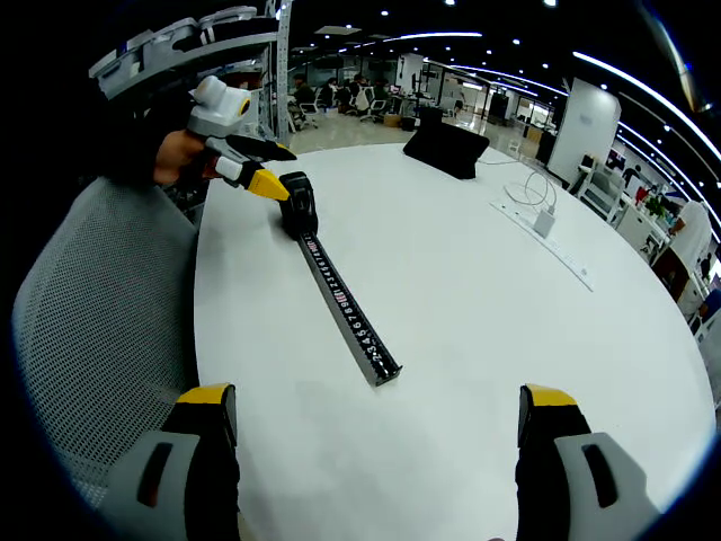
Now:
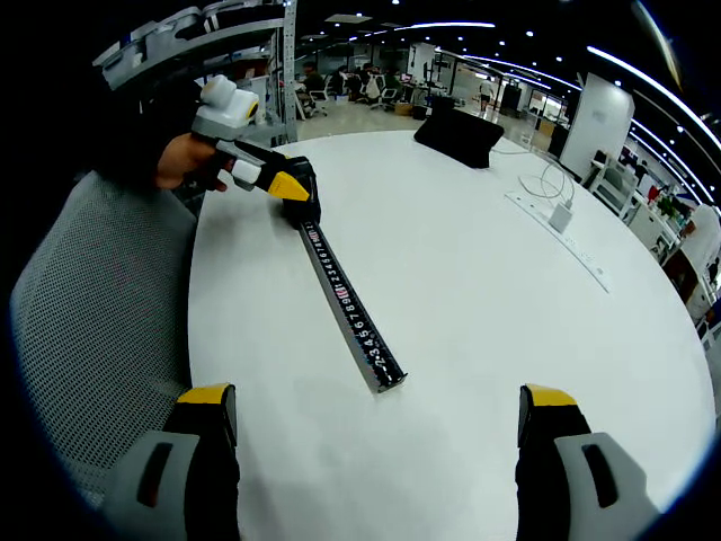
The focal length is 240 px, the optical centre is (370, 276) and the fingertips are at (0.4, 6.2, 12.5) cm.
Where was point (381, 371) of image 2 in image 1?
[378, 366]
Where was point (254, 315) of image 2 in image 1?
[257, 319]
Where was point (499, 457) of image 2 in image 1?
[496, 456]
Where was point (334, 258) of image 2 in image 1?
[331, 266]
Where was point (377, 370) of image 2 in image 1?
[375, 364]
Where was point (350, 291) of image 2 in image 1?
[348, 295]
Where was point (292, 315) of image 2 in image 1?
[294, 318]
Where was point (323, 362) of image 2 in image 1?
[325, 360]
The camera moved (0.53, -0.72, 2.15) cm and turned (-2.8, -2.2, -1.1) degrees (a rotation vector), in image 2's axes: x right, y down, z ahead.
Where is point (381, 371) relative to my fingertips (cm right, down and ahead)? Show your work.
In image 1: (378, 366)
Lens distortion: small
Corrected for the turn = (378, 366) rotated by (2.8, 2.2, 1.1) degrees = (385, 353)
Parallax in y = 353 − 371 = -18 px
Pixels from centre = 353 − 276 = 77 px
Depth = (focal length × move down − pixels from centre × move ahead) / parallax = (240 × (-0.72) − 77 × 2.15) / (-18) = (-172.8 − 165.55) / (-18) = -338.35 / (-18) = 18.8 cm
Right of the camera ≈ 0.9 cm
Down from the camera ≈ 7.9 cm
Offset = (right, down, depth) − fingertips = (0.9, 7.9, 18.8) − (0.4, 6.2, 12.5) = (0.5, 1.7, 6.3) cm
If I closed now, would that point be between the fingertips? no
